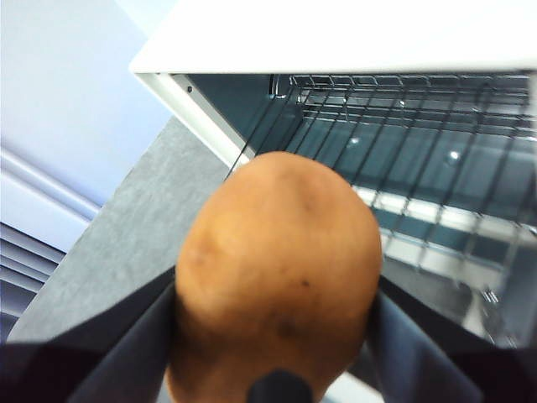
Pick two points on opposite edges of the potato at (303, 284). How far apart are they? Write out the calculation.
Actual size ≈ 5.4 cm
Endpoints: (176, 272), (376, 291)
Apparent size = sqrt((376 - 176)^2 + (291 - 272)^2) = 201 px
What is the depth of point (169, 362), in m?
0.11
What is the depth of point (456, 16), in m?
0.12
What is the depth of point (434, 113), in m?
0.31
